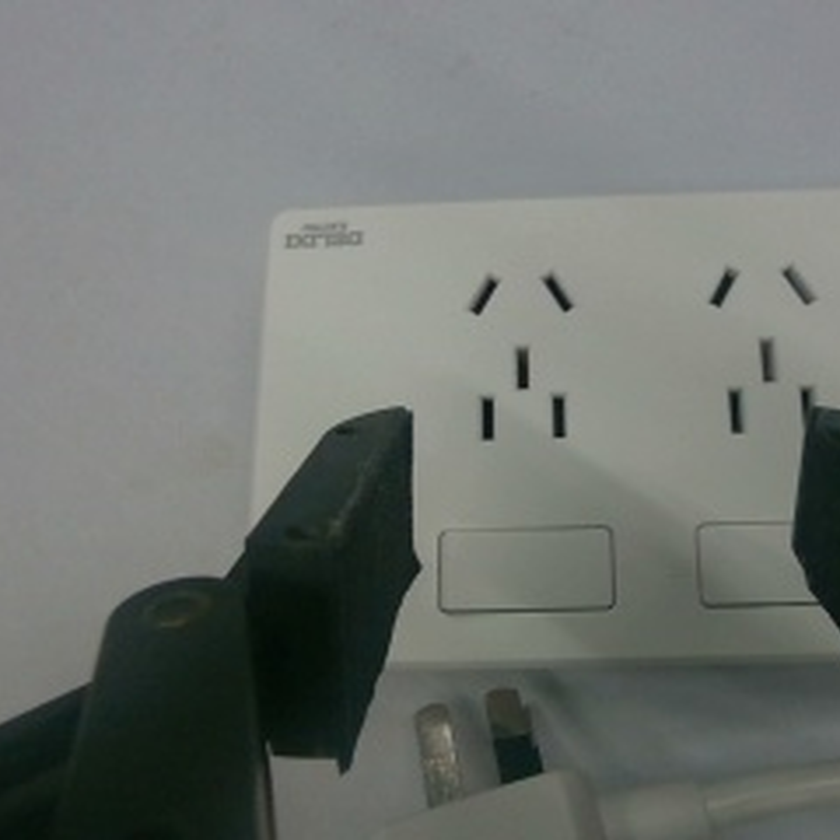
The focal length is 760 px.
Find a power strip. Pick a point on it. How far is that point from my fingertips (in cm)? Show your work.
Where the fingertips would meet: pixel (597, 463), depth ~ 11.2 cm
Power strip: pixel (607, 341), depth ~ 13.9 cm
Forward = object depth - fingertip depth = 13.9 - 11.2 = 2.7 cm
Right of the fingertips ~ 0.4 cm
Down from the fingertips ~ -2.1 cm
Total distance = sqrt(forward**2 + right**2 + down**2) = sqrt(2.7**2 + 0.4**2 + (-2.1)**2) = 3.4 cm
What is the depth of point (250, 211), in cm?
17.5
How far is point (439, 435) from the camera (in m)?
0.14
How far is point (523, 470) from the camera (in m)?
0.13
